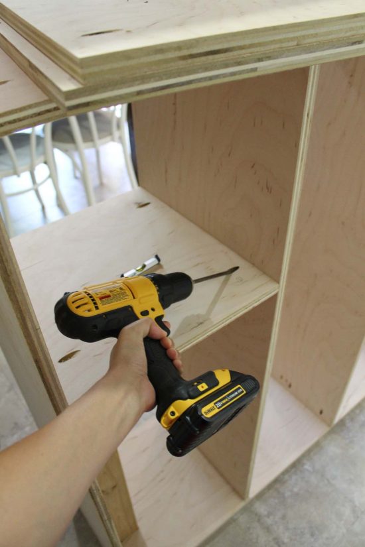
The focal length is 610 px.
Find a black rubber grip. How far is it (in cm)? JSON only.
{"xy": [162, 372], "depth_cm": 63.2}
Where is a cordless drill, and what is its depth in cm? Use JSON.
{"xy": [172, 391], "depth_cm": 62.6}
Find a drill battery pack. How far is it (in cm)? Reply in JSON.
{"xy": [211, 414], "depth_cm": 60.5}
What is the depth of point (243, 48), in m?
0.521
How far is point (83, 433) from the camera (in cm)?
55.7
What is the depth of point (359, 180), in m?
0.837
